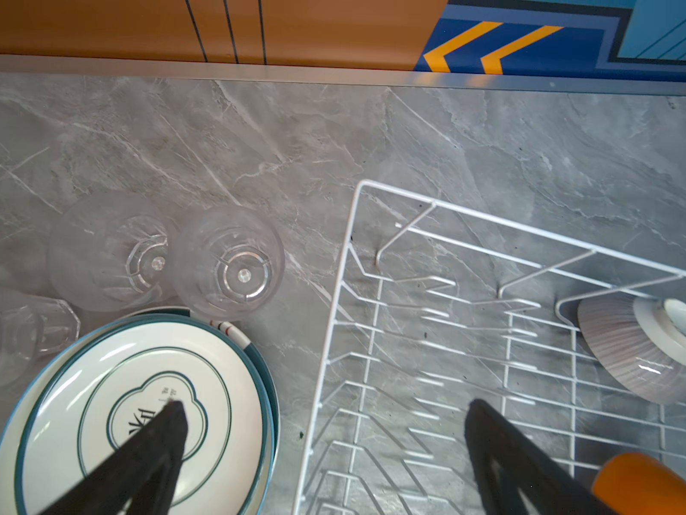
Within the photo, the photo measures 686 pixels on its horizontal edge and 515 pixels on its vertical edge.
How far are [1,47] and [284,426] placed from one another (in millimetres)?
503

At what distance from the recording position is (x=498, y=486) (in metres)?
0.086

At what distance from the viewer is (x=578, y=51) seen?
1.340 ft

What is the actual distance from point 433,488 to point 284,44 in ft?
1.620

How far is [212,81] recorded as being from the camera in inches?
12.87

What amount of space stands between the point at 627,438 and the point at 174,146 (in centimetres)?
60.0

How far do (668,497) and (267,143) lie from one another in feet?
1.618

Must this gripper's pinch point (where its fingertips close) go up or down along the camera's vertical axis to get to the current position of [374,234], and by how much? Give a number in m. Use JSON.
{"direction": "up", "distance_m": 0.074}

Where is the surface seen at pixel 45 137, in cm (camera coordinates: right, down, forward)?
(-31.4, -11.8, 28.4)

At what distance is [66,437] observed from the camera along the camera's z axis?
0.218 m

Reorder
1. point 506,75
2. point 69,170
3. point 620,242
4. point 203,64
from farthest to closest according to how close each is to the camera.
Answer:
point 506,75 > point 620,242 > point 203,64 > point 69,170

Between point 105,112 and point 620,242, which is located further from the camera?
point 620,242

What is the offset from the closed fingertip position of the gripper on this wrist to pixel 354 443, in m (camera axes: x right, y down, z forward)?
(0.016, 0.126, 0.199)

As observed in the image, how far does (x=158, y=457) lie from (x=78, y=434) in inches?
9.30

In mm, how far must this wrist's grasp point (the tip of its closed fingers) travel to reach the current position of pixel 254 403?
182

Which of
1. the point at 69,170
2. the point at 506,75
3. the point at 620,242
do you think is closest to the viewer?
the point at 69,170

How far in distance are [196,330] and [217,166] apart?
16.9cm

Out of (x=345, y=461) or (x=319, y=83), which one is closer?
(x=345, y=461)

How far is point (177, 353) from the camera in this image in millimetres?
248

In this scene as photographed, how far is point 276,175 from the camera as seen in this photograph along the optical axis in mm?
323

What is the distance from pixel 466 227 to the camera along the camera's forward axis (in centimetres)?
35.7

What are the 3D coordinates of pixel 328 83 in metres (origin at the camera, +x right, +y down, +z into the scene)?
(-0.019, -0.204, 0.356)

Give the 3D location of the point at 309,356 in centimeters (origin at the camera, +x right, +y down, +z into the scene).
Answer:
(-3.6, 9.6, 30.0)

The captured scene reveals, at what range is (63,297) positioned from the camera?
0.871 ft

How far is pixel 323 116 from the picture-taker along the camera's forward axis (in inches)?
13.62

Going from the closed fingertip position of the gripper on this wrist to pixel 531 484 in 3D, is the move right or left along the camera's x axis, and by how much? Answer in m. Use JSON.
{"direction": "right", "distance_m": 0.051}
